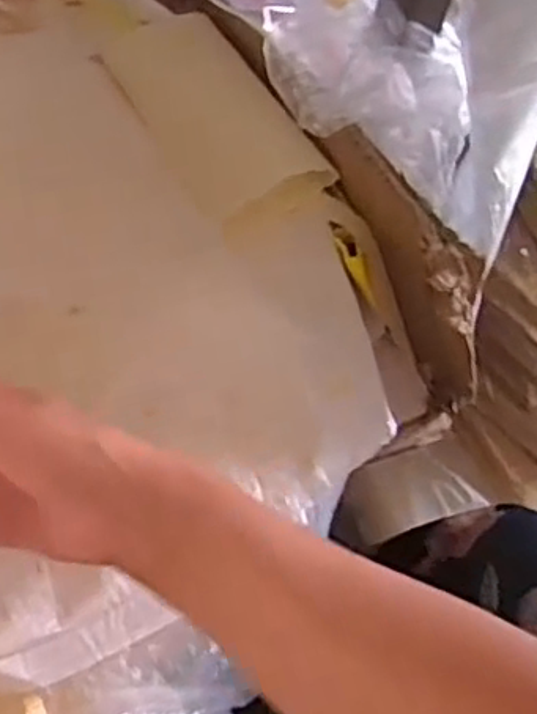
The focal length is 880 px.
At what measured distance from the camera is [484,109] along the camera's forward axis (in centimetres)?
52.1

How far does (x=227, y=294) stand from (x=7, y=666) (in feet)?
0.906

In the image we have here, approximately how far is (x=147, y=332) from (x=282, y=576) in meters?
0.284

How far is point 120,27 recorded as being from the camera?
2.489ft

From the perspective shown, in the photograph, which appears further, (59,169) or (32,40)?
(32,40)

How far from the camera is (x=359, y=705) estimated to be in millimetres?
358

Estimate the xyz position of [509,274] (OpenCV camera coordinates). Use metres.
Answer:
(0.224, -0.080, 0.845)

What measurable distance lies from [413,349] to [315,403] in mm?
110

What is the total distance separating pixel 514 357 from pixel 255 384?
396 millimetres

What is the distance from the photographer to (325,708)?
36.5 centimetres

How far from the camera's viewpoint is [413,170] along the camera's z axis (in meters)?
0.599

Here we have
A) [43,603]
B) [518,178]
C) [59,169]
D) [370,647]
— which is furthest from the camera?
[59,169]

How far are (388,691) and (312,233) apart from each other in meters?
0.358

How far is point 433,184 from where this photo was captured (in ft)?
1.975

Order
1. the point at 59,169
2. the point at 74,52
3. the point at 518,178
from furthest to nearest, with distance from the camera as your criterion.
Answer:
the point at 74,52 → the point at 59,169 → the point at 518,178

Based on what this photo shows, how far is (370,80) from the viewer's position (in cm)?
55.3

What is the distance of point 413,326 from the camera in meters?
0.669

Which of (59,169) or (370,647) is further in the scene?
(59,169)

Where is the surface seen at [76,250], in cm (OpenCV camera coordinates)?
(-14.0, -7.7, 63.0)

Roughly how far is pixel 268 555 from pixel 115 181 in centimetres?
37.7

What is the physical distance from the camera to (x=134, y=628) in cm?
49.9

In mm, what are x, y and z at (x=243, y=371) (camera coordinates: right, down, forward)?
(-18, 9, 601)

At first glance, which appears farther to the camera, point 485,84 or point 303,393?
point 303,393
